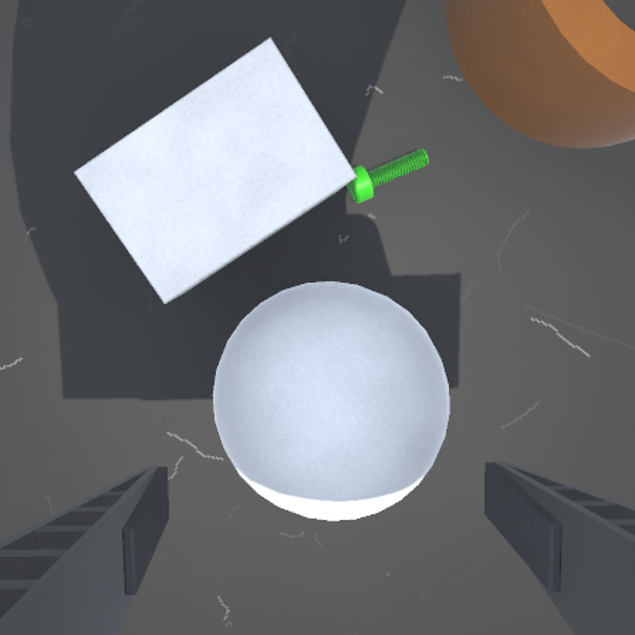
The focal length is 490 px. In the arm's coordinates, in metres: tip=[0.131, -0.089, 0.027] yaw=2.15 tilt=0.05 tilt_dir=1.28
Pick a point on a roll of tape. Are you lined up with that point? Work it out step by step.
Roll of tape: pixel (590, 60)
Going straight down, the gripper lands at: (323, 483)
Error right in the picture ~ 0.069 m
Error up in the picture ~ 0.098 m
Picture right, in the arm's axes = (cos(yaw), sin(yaw)) = (cos(2.15), sin(2.15)) = (-0.547, 0.837)
Picture up, in the arm's axes = (-sin(yaw), cos(yaw)) = (-0.837, -0.547)
Move = error right * picture right + error up * picture up = 0.069 * (-0.547, 0.837) + 0.098 * (-0.837, -0.547) = (-0.120, 0.004) m
New position = tip + move = (0.131, -0.089) + (-0.120, 0.004) = (0.011, -0.085) m
Length of the move = sqrt((-0.120)**2 + 0.004**2) = 0.120 m
Lined up (within 0.02 m)? 0.120 >= 0.02, so no
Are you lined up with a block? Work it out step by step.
Block: pixel (216, 172)
Going straight down, the gripper lands at: (323, 483)
Error right in the picture ~ -0.024 m
Error up in the picture ~ 0.074 m
Picture right, in the arm's axes = (cos(yaw), sin(yaw)) = (cos(2.15), sin(2.15)) = (-0.547, 0.837)
Picture up, in the arm's axes = (-sin(yaw), cos(yaw)) = (-0.837, -0.547)
Move = error right * picture right + error up * picture up = -0.024 * (-0.547, 0.837) + 0.074 * (-0.837, -0.547) = (-0.049, -0.061) m
New position = tip + move = (0.131, -0.089) + (-0.049, -0.061) = (0.082, -0.150) m
Length of the move = sqrt((-0.049)**2 + (-0.061)**2) = 0.078 m
Lined up (within 0.02 m)? 0.078 >= 0.02, so no
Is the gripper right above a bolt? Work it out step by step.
Bolt: pixel (384, 175)
Going straight down, the gripper lands at: (323, 483)
Error right in the picture ~ 0.028 m
Error up in the picture ~ 0.077 m
Picture right, in the arm's axes = (cos(yaw), sin(yaw)) = (cos(2.15), sin(2.15)) = (-0.547, 0.837)
Picture up, in the arm's axes = (-sin(yaw), cos(yaw)) = (-0.837, -0.547)
Move = error right * picture right + error up * picture up = 0.028 * (-0.547, 0.837) + 0.077 * (-0.837, -0.547) = (-0.080, -0.019) m
New position = tip + move = (0.131, -0.089) + (-0.080, -0.019) = (0.051, -0.108) m
Length of the move = sqrt((-0.080)**2 + (-0.019)**2) = 0.082 m
Lined up (within 0.02 m)? 0.082 >= 0.02, so no
